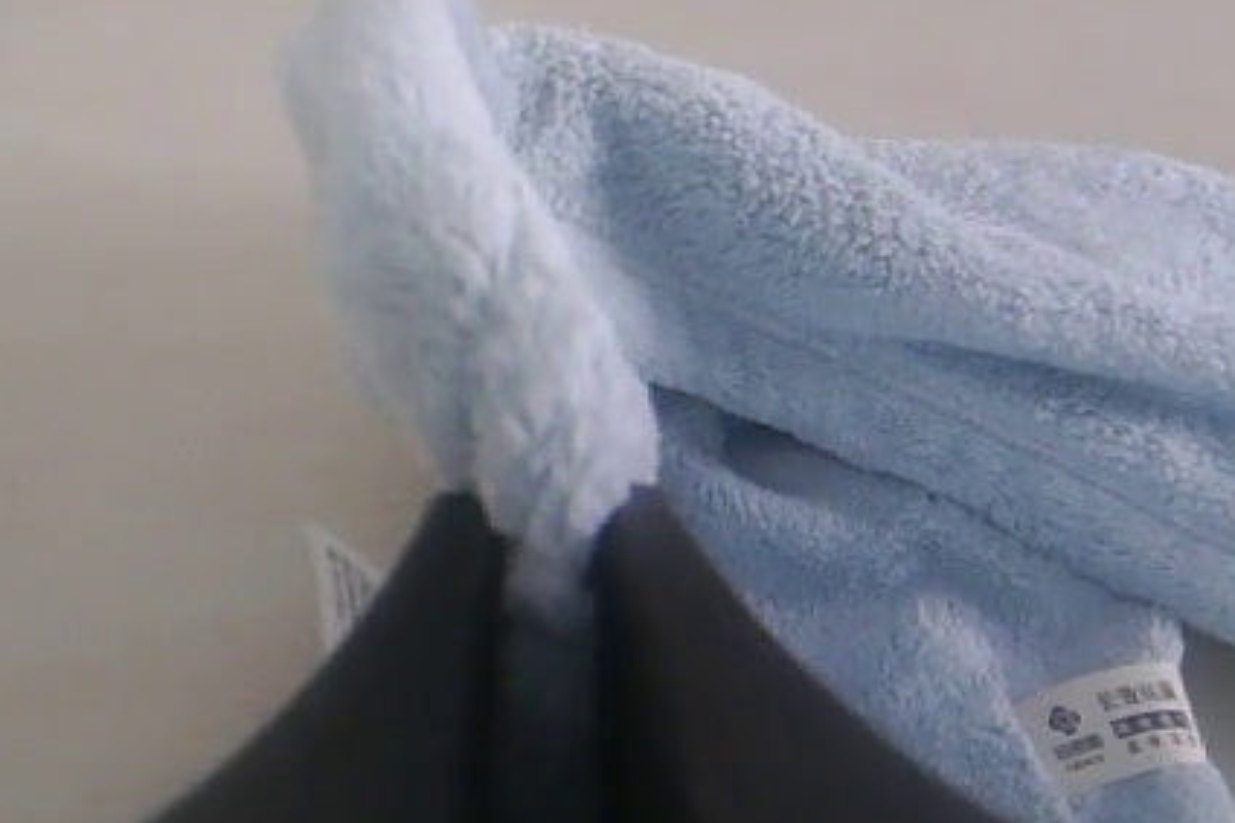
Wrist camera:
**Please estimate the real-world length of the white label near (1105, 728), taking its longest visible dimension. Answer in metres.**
0.031 m

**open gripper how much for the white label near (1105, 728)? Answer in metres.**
0.020 m

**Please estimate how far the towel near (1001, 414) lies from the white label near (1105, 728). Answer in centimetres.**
6.1 cm

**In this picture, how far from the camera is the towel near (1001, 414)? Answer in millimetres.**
285 mm

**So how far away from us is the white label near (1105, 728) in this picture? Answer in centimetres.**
26.9 cm

